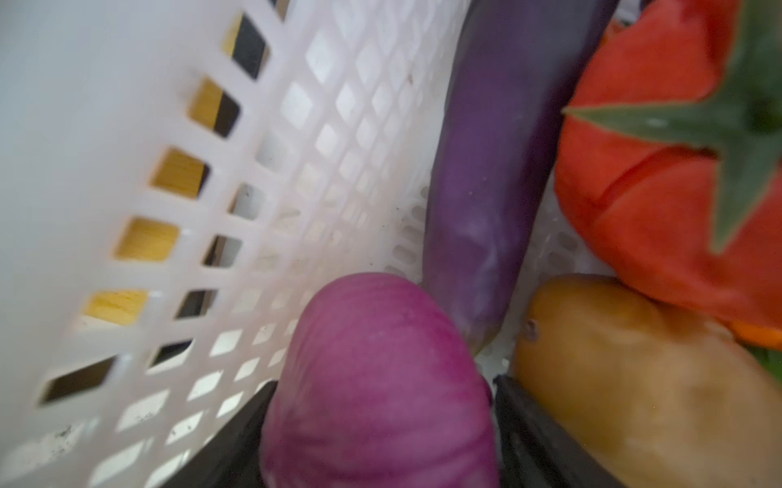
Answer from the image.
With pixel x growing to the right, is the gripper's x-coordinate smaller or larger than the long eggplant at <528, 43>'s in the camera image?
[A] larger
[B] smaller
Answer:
[B]
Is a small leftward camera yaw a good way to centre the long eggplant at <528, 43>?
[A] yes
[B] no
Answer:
[B]
